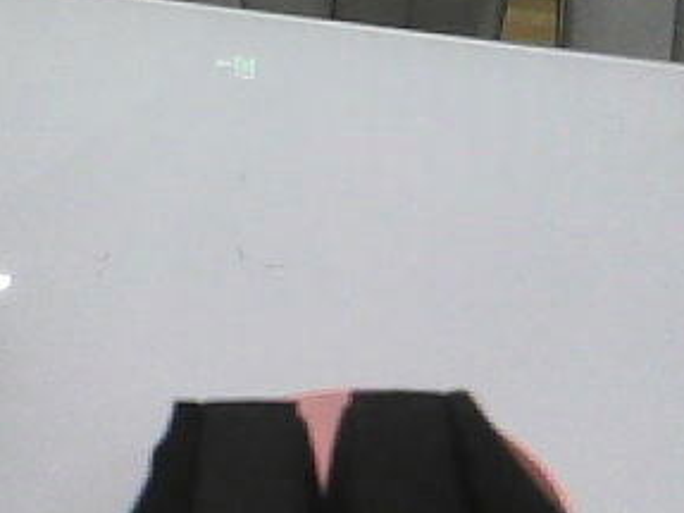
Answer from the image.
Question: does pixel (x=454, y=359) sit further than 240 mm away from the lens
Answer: yep

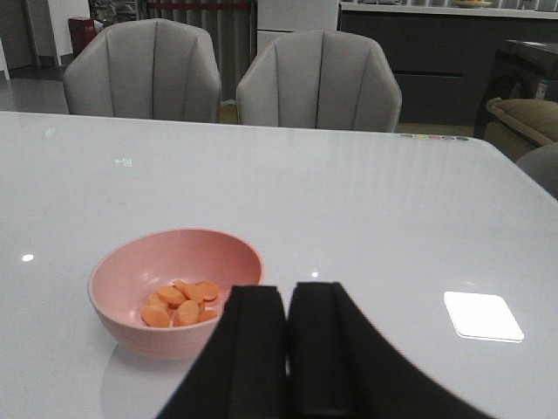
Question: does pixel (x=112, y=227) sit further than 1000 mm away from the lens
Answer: nope

